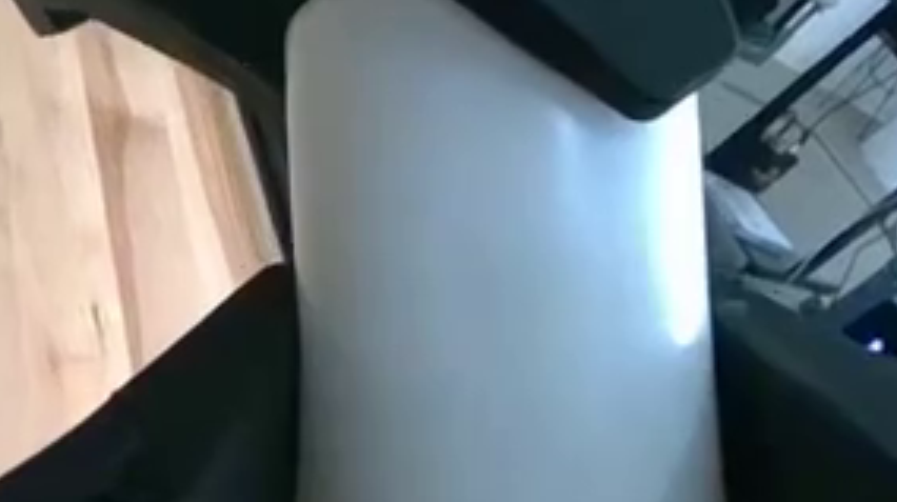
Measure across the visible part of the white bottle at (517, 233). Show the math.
Real span: about 3.6 cm
Opposite edges: (295, 241), (702, 228)
Span in pixels = sqrt((702 - 295)^2 + (241 - 228)^2) = 407 px
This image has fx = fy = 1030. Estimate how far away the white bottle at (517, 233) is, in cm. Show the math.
Depth = focal length * real span / span in pixels = 1030 * 3.6 / 407 = 9.1 cm
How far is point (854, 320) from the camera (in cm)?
278.2
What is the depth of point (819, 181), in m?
3.564
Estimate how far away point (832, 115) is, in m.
3.605
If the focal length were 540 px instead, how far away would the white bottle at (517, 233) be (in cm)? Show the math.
Depth = focal length * real span / span in pixels = 540 * 3.6 / 407 = 4.8 cm
